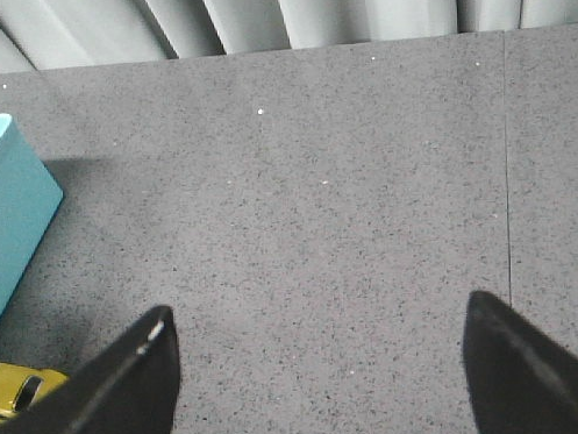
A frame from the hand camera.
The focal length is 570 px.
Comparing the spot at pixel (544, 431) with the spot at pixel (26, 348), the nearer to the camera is the spot at pixel (544, 431).
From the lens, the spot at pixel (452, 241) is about 17.1 in away.
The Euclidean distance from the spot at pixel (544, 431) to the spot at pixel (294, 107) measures 20.3 in.
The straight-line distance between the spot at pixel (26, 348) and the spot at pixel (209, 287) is 6.2 in.
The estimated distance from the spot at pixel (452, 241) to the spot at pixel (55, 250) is 14.0 in.
